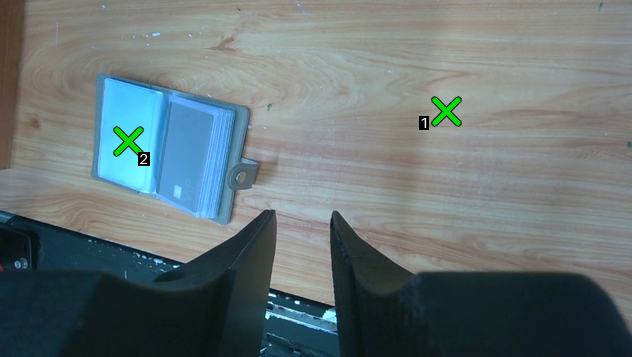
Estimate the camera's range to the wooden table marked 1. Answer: 21.6cm
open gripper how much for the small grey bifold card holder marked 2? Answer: 9.9cm
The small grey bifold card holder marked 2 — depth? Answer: 29.6cm
